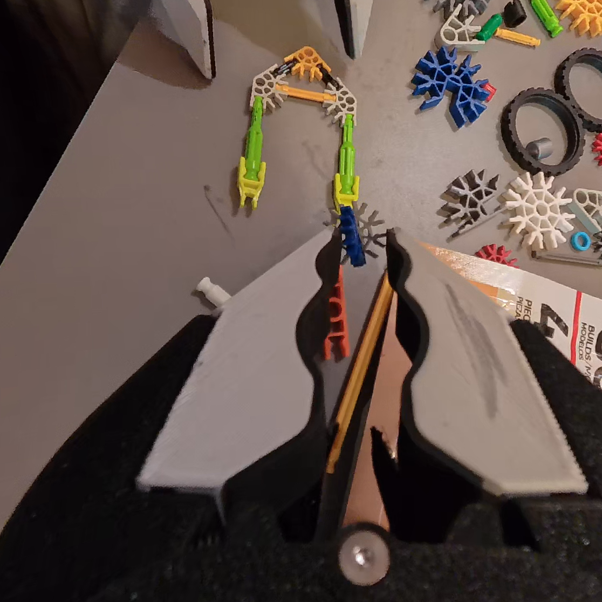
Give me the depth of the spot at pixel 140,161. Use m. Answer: 0.173 metres from the camera.
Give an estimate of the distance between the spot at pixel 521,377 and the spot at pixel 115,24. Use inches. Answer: Best guess: 13.4 inches.
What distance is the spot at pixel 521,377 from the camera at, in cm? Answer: Close to 7.6 centimetres.
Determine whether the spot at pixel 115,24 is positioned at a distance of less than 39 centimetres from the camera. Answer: yes
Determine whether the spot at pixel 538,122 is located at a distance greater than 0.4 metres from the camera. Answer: no
